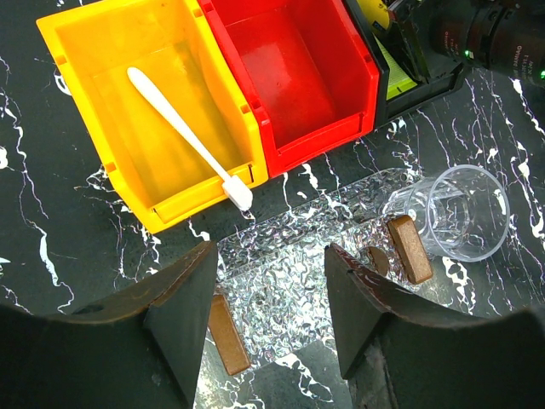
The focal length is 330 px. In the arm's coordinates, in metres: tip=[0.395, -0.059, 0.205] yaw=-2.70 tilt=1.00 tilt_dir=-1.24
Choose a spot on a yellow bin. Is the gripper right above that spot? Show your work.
Yellow bin: at (162, 37)
Where the gripper would land: (237, 249)
Error right in the picture ≈ -0.081 m
Error up in the picture ≈ 0.202 m
Picture right, in the arm's axes = (cos(yaw), sin(yaw)) = (cos(-2.70), sin(-2.70)) = (-0.904, -0.427)
Picture up, in the arm's axes = (-sin(yaw), cos(yaw)) = (0.427, -0.904)
Move = error right × picture right + error up × picture up = -0.081 × (-0.904, -0.427) + 0.202 × (0.427, -0.904) = (0.159, -0.148) m
Goal = tip + move = (0.395, -0.059) + (0.159, -0.148) = (0.554, -0.207) m
Distance to move = √(0.159² + (-0.148)²) = 0.217 m
Lined up (within 0.02 m)? 0.217 ≥ 0.02, so no
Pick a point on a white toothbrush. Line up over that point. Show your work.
White toothbrush: at (235, 189)
Where the gripper would land: (237, 249)
Error right in the picture ≈ -0.008 m
Error up in the picture ≈ 0.051 m
Picture right, in the arm's axes = (cos(yaw), sin(yaw)) = (cos(-2.70), sin(-2.70)) = (-0.904, -0.427)
Picture up, in the arm's axes = (-sin(yaw), cos(yaw)) = (0.427, -0.904)
Move = error right × picture right + error up × picture up = -0.008 × (-0.904, -0.427) + 0.051 × (0.427, -0.904) = (0.029, -0.043) m
Goal = tip + move = (0.395, -0.059) + (0.029, -0.043) = (0.424, -0.102) m
Distance to move = √(0.029² + (-0.043)²) = 0.052 m
Lined up to begin with (within 0.02 m)? 0.052 ≥ 0.02, so no
